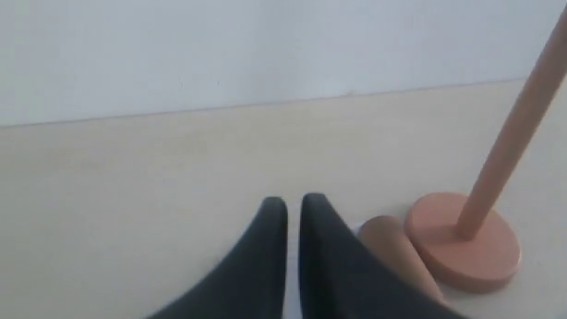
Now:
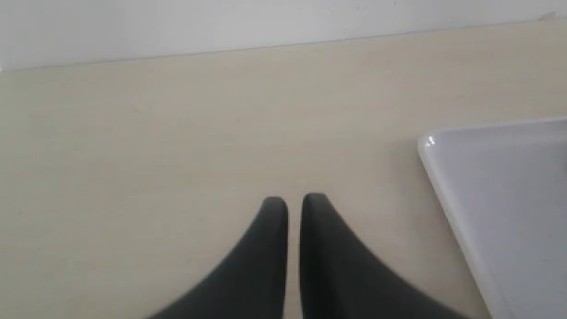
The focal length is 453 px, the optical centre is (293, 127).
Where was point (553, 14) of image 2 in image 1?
[353, 91]
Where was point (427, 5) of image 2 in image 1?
[247, 84]
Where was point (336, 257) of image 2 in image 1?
on the gripper
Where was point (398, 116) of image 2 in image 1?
[214, 221]
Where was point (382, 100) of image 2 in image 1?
[201, 198]
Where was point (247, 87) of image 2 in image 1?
[59, 181]
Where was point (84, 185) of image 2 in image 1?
out of view
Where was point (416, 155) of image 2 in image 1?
hidden
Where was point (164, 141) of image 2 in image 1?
out of view
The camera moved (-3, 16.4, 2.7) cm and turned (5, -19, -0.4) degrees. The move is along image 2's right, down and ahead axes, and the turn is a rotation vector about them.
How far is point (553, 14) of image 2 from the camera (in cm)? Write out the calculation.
Same point in image 1: (353, 91)
Lens distortion: small
Without the rotation = (353, 91) rotated by (-5, 19, 0.4) degrees = (519, 130)
Shift in y = 130 - 14 = 116 px
Pixels from centre = 130 - 127 = 3 px
Depth = (focal length * move down - pixels from centre * move ahead) / shift = (453 * 16.4 - 3 * 2.7) / 116 = (7429.2 - 8.1) / 116 = 7421.1 / 116 = 64.0 cm
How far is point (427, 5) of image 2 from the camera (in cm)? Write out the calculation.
Same point in image 1: (247, 84)
Lens distortion: small
Without the rotation = (247, 84) rotated by (-5, 19, 0.4) degrees = (399, 124)
Shift in y = 124 - 5 = 119 px
Pixels from centre = 124 - 127 = -3 px
Depth = (focal length * move down - pixels from centre * move ahead) / shift = (453 * 16.4 - (-3) * 2.7) / 119 = (7429.2 - (-8.1)) / 119 = 7437.3 / 119 = 62.5 cm
